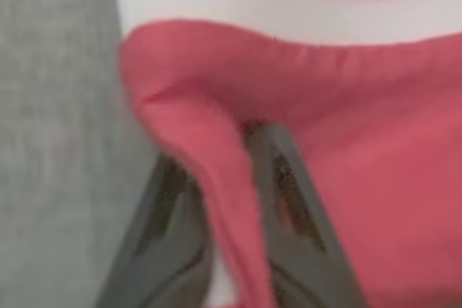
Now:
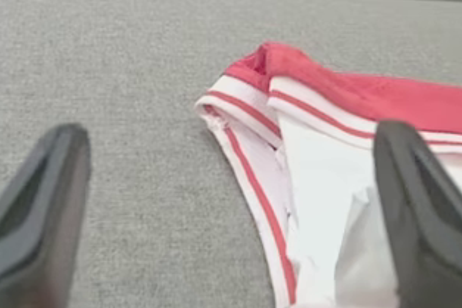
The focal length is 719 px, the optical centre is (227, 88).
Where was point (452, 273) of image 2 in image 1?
on the gripper
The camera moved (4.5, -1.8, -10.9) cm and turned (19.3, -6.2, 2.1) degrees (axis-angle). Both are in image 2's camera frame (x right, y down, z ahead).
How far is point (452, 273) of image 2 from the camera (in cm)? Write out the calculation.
Match in image 1: it moves with the camera, so can't triangulate
Depth ≈ 7.9 cm
